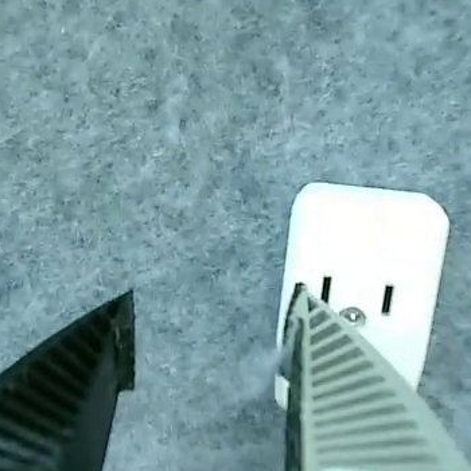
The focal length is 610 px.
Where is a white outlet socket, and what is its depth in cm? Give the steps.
Position in the image: (369, 260)
Opposite edges: (285, 266), (436, 294)
Span in pixels = sqrt((436 - 285)**2 + (294 - 266)**2) = 154 px
Physical span ~ 3.3 cm
Depth = focal length * physical span / span in pixels = 610 * 3.3 / 154 = 13.1 cm
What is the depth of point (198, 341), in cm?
15.0
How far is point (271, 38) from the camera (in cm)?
13.3
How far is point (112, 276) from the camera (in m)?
0.148
